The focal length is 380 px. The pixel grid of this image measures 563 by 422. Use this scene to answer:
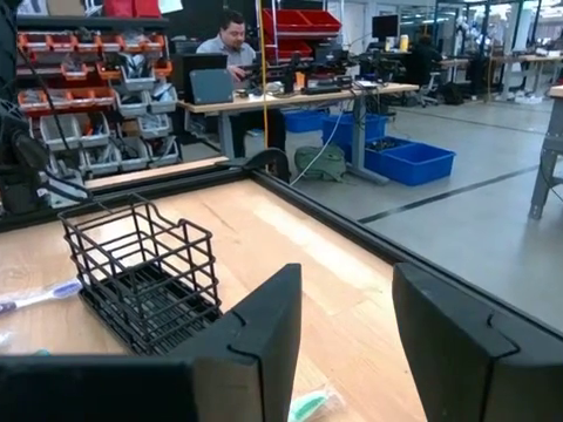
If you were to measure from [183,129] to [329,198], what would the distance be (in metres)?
1.17

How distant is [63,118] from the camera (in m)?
2.01

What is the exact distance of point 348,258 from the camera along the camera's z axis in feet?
1.49

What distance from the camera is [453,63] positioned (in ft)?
17.69

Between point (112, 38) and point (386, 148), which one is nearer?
point (112, 38)

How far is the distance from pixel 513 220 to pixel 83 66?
265.9 centimetres

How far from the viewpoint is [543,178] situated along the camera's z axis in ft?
7.47

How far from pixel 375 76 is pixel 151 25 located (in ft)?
6.01

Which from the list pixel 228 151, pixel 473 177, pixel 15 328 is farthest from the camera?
pixel 473 177

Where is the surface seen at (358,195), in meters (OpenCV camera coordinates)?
(0.599, -0.122, 2.889)

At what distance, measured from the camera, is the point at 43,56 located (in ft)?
6.26

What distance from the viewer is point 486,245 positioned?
2.10 meters

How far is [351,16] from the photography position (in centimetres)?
532.2

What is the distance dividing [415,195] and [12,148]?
2.67 meters

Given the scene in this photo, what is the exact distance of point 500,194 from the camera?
2.75m

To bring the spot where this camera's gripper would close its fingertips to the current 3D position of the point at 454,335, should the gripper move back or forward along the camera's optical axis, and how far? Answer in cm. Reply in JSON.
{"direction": "back", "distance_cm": 4.1}

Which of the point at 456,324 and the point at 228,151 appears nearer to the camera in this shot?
the point at 456,324

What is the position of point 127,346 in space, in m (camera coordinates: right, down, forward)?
(-0.134, 0.118, 0.338)

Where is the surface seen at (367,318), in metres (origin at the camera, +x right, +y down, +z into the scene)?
(0.083, 0.103, 0.355)

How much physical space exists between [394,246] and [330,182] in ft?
9.12

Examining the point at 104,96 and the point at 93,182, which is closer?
the point at 93,182

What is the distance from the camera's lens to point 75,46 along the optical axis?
1.90 metres

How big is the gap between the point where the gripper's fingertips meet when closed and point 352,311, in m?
0.28

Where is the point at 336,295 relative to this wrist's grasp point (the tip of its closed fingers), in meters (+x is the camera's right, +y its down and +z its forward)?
(0.038, 0.069, 0.281)

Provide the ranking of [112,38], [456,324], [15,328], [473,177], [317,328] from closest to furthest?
[456,324] → [317,328] → [15,328] → [112,38] → [473,177]

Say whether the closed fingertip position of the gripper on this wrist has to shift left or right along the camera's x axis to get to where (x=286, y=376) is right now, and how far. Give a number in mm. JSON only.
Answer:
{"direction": "left", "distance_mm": 18}

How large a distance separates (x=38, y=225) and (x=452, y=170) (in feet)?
10.74
